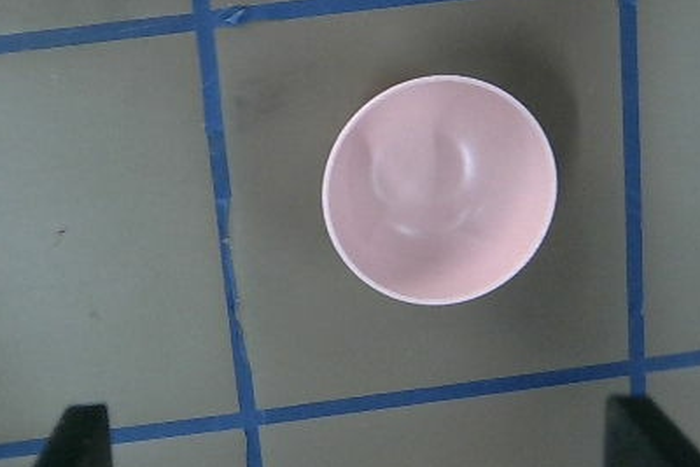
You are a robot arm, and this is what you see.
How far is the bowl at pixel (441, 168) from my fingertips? approx. 30.7 centimetres
